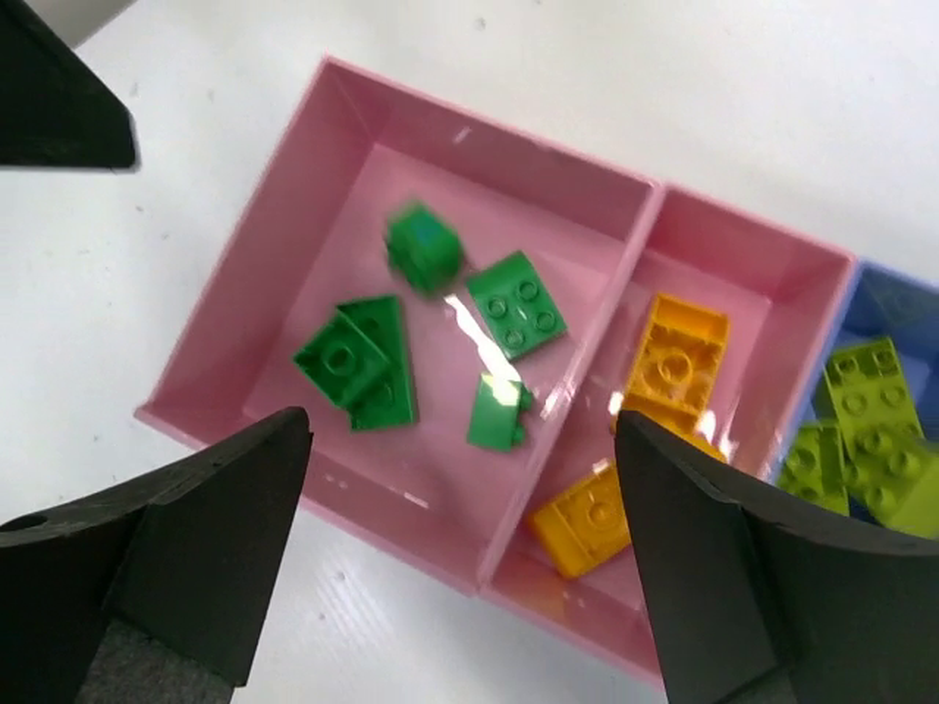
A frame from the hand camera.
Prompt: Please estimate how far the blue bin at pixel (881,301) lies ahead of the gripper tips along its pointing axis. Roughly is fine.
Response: 77 mm

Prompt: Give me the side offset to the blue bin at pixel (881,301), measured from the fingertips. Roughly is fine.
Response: 161 mm to the right

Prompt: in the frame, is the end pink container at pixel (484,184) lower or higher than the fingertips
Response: higher

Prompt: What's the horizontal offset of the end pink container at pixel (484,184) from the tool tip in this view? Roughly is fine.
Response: 6 mm to the right

